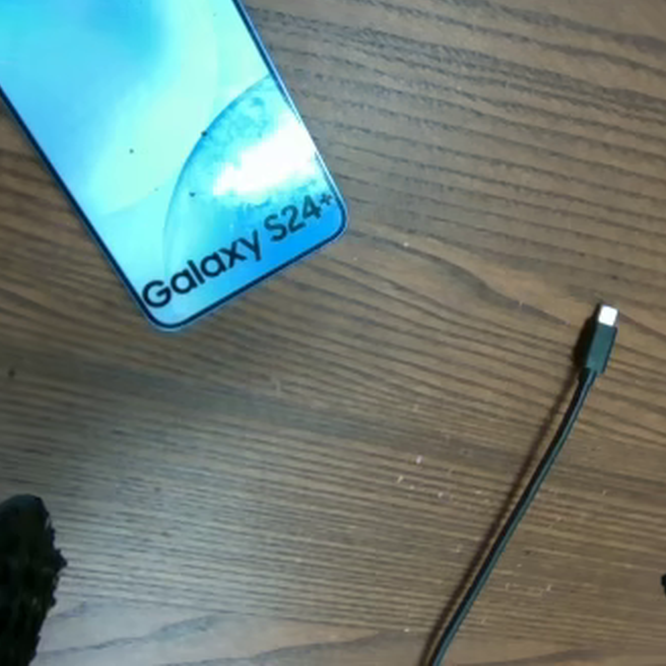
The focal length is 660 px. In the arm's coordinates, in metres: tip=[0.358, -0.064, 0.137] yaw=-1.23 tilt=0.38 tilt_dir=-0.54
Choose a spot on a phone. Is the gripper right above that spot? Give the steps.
Phone: pixel (102, 19)
Spot straight below the gripper: (250, 311)
Offset right in the picture ≈ -0.041 m
Offset up in the picture ≈ 0.092 m
Picture right, in the arm's axes = (cos(yaw), sin(yaw)) = (cos(-1.23), sin(-1.23)) = (0.334, -0.942)
Picture up, in the arm's axes = (-sin(yaw), cos(yaw)) = (0.942, 0.334)
Move = offset right × picture right + offset up × picture up = -0.041 × (0.334, -0.942) + 0.092 × (0.942, 0.334) = (0.073, 0.069) m
New position = tip + move = (0.358, -0.064) + (0.073, 0.069) = (0.431, 0.005) m
Distance to move = √(0.073² + 0.069²) = 0.100 m
Lined up (within 0.02 m)? 0.100 ≥ 0.02, so no
